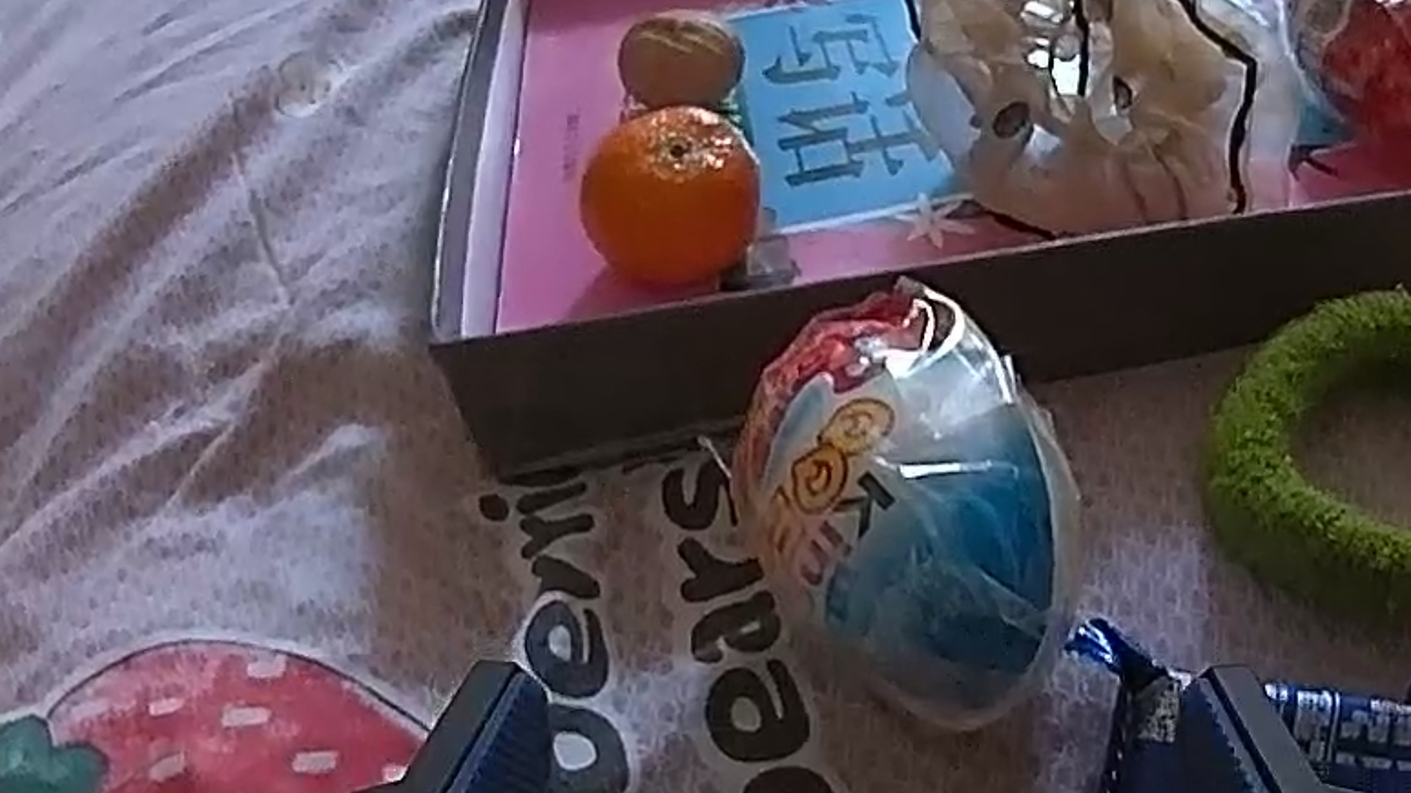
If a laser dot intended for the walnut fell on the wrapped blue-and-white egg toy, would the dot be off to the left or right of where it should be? Right
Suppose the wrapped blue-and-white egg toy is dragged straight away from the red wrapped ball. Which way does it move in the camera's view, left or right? Left
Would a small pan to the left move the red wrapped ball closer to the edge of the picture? Yes
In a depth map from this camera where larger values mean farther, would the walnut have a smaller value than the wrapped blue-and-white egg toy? No
